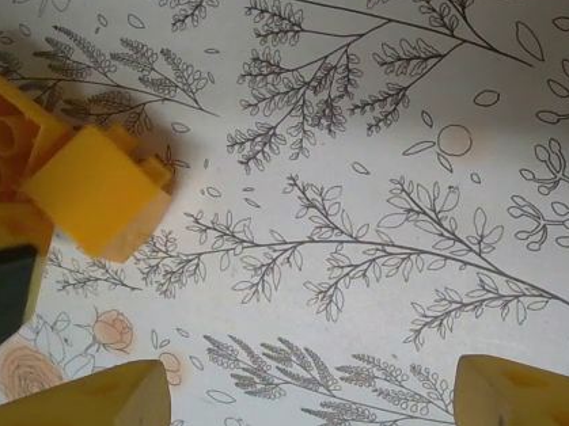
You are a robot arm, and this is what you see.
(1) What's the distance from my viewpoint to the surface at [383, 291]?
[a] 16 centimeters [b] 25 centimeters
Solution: a
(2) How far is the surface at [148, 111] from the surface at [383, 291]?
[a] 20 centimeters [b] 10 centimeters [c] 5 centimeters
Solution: b
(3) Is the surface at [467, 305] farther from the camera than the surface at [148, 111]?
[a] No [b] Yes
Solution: a
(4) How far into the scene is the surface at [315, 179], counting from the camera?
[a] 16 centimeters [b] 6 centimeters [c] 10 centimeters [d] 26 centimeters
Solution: a
